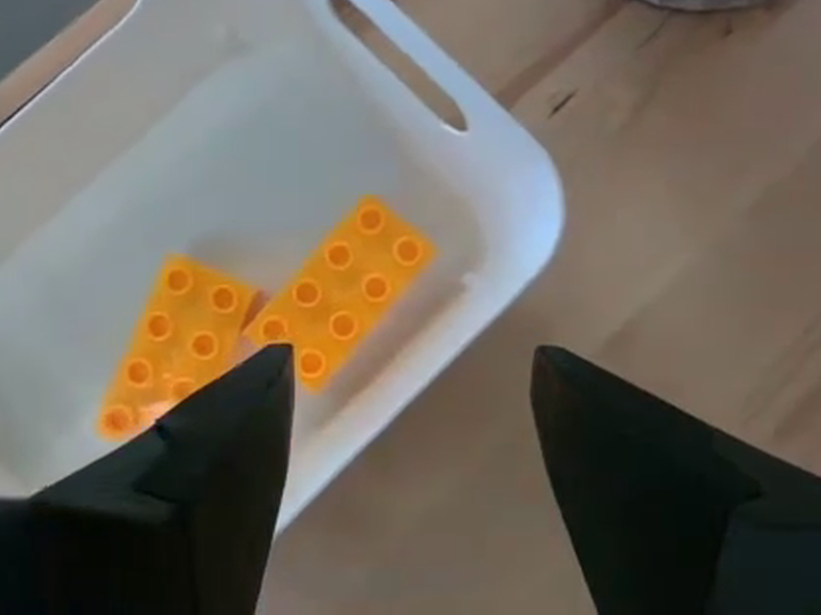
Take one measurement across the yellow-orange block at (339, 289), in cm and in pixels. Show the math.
True size: about 3.2 cm
Opposite edges: (306, 260), (378, 324)
Size in pixels = sqrt((378 - 306)^2 + (324 - 260)^2) = 96 px
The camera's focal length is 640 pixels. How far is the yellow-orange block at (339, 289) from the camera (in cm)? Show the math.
Distance = focal length * true size / size in pixels = 640 * 3.2 / 96 = 21.3 cm
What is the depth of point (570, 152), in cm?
24.1
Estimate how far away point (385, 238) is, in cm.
21.3
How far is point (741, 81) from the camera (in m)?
0.245
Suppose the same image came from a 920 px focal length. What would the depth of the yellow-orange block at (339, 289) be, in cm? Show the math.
Distance = focal length * true size / size in pixels = 920 * 3.2 / 96 = 30.7 cm
